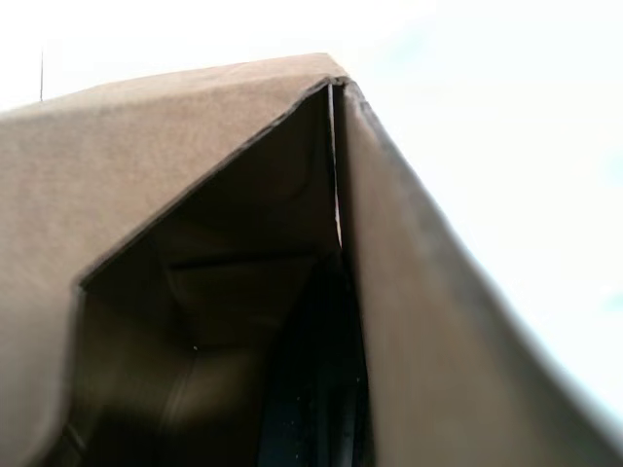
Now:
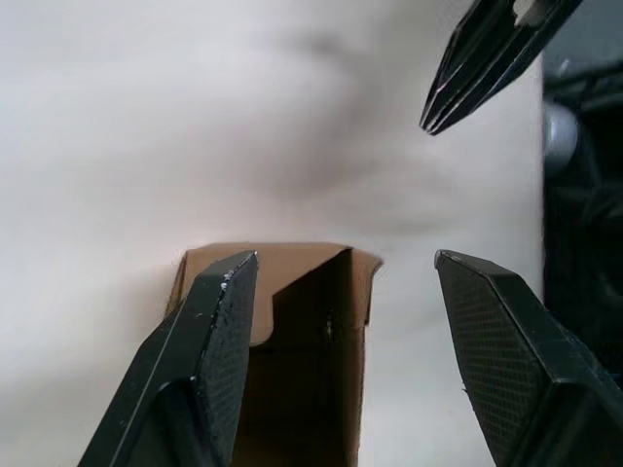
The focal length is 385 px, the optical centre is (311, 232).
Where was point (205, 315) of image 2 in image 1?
on the gripper
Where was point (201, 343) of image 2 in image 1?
on the gripper
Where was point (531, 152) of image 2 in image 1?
out of view
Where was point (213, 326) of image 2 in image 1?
on the gripper
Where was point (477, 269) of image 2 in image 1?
on the gripper
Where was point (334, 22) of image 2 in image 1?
out of view
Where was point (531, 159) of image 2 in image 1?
out of view
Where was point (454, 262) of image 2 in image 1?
on the gripper
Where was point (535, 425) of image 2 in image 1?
on the gripper
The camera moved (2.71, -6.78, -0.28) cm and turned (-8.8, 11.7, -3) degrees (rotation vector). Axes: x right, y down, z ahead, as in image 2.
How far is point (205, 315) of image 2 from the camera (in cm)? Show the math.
Match in image 1: it moves with the camera, so can't triangulate
Depth ≈ 6.6 cm
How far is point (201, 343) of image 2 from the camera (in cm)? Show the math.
Match in image 1: it moves with the camera, so can't triangulate
Depth ≈ 6.1 cm
